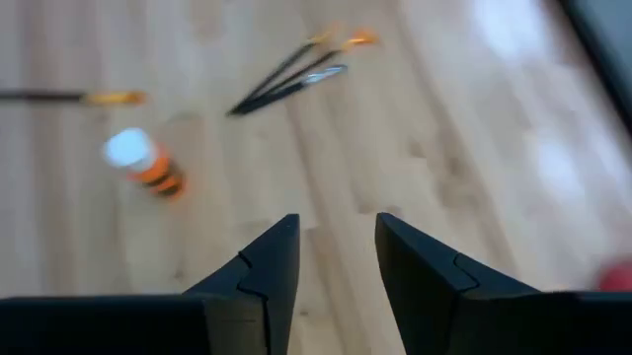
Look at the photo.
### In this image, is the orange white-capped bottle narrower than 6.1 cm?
Yes.

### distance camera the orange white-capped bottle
21.9 cm.

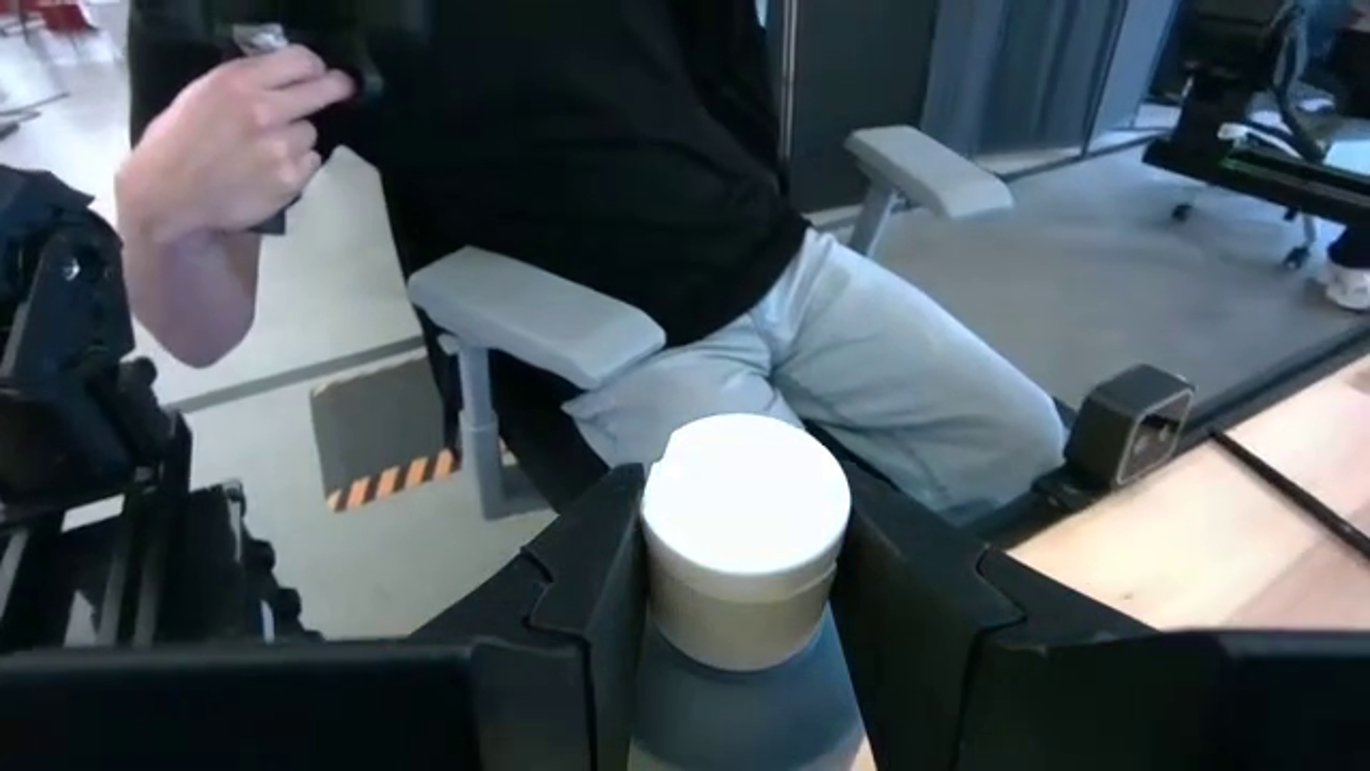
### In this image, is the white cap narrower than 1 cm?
No.

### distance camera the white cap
8.7 cm.

